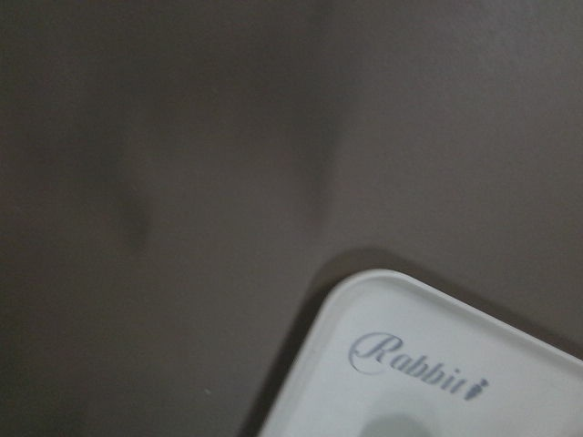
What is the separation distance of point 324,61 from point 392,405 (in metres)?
0.198

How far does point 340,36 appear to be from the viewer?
21.2cm

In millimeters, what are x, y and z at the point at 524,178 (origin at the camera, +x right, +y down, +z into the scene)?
(130, -24, 238)

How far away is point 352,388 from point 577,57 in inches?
8.71

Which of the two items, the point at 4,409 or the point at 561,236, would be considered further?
the point at 561,236

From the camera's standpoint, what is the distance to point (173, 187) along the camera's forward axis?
0.215 m

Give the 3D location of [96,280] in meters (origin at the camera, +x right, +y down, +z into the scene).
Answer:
(-0.101, 0.031, 0.219)

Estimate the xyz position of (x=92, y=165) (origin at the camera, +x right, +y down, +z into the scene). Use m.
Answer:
(-0.098, -0.028, 0.209)

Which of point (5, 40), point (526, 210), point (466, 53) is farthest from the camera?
point (526, 210)

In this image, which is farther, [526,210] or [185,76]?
[526,210]

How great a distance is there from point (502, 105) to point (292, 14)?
12.1 centimetres

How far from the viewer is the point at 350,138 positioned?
0.728ft

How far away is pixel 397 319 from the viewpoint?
0.241m

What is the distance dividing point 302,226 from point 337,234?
20 mm

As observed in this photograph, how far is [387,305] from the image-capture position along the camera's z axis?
0.239 meters

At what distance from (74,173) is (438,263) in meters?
0.199

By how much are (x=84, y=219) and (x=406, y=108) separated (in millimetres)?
175

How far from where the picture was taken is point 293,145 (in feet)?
0.718

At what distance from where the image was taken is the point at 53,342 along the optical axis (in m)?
0.222

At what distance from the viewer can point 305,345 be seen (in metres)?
0.224

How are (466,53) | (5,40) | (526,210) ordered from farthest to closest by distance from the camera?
(526,210), (466,53), (5,40)

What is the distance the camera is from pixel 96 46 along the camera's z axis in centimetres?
20.0

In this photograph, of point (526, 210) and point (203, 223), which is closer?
point (203, 223)
